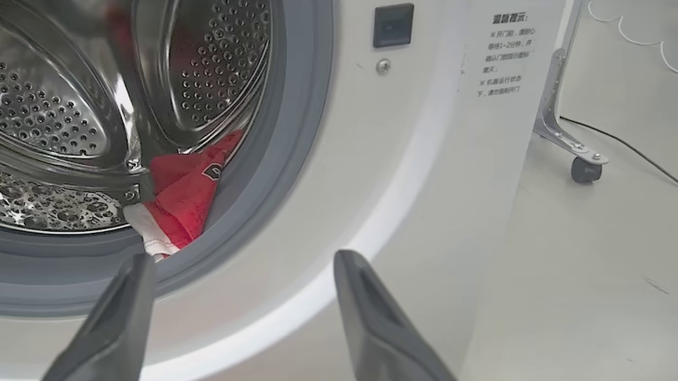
- How far from the camera would you say point (42, 48) is?
- 47.6 cm.
- Given point (522, 298) and point (199, 319), return the one closer to the camera.
- Point (199, 319).
- Say the depth of point (38, 2).
- 45.3 cm.
- Which would the camera see as farther away: point (181, 109) or point (427, 204)?
- Point (181, 109).
- Camera-to-point (620, 377) range?
- 75.8 cm.
- Could you work out the distance between point (42, 48) and point (620, 377)?
- 93.4 cm.
